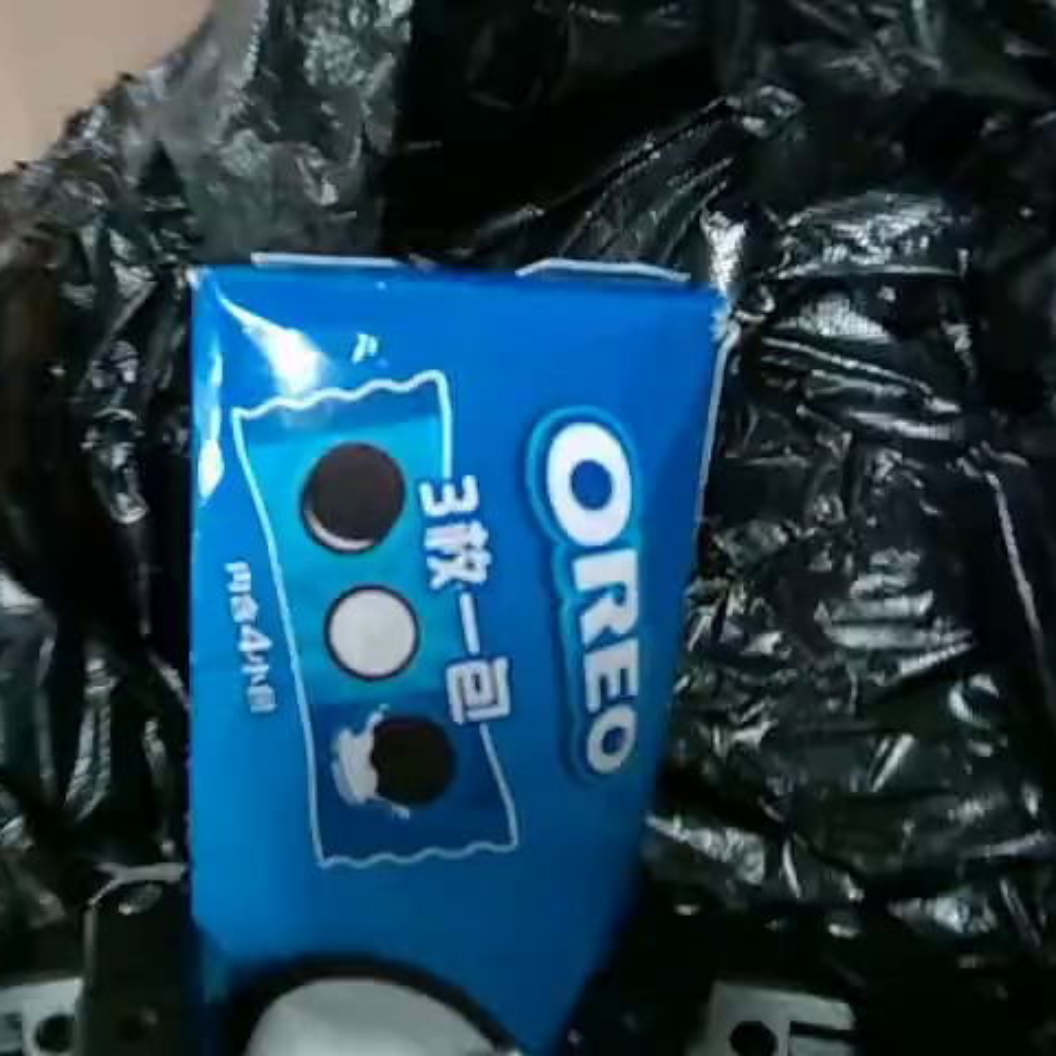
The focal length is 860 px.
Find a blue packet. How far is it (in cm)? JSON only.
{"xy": [452, 463], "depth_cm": 8.5}
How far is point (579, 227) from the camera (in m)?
0.18
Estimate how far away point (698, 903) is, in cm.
10.4
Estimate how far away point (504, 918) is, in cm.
9.8
